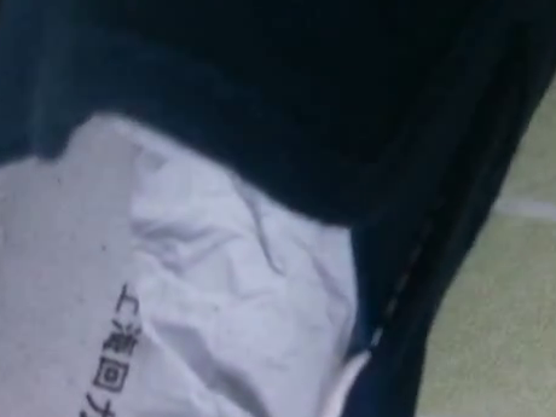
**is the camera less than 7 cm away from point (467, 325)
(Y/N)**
N

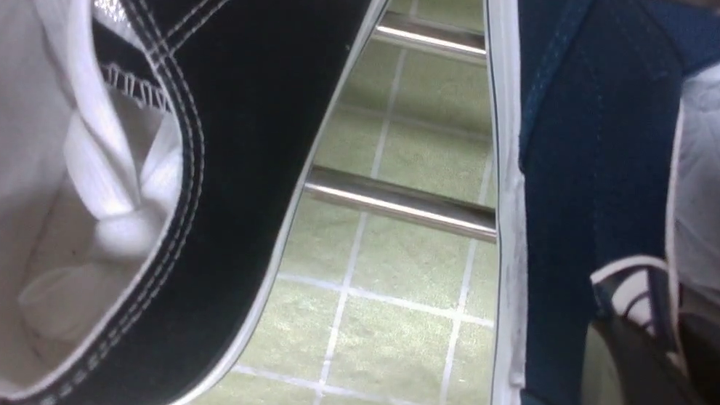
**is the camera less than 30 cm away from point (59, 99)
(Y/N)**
Y

